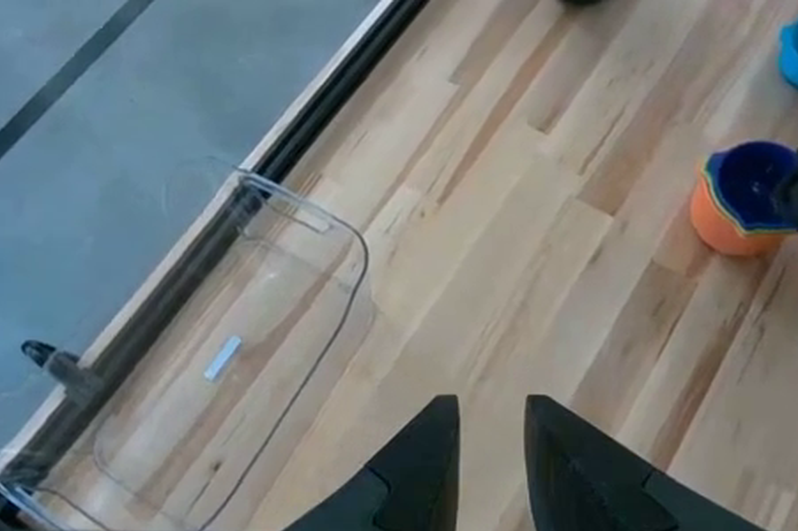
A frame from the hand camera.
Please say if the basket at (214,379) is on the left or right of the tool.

left

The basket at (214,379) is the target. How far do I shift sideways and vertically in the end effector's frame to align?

20.1 cm to the left / 14.8 cm down

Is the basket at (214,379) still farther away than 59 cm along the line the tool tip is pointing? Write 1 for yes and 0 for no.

0

